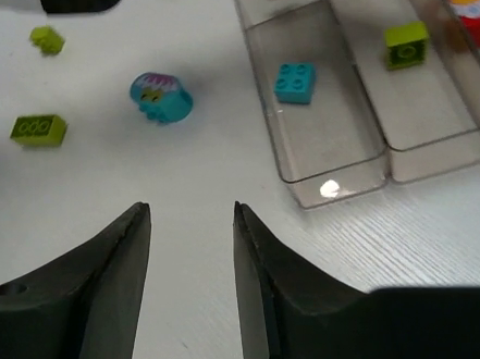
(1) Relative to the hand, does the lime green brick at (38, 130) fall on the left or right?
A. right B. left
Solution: B. left
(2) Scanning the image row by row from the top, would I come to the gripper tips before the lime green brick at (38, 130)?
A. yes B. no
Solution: B. no
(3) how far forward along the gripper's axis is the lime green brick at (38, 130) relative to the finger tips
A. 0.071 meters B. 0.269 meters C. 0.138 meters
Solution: B. 0.269 meters
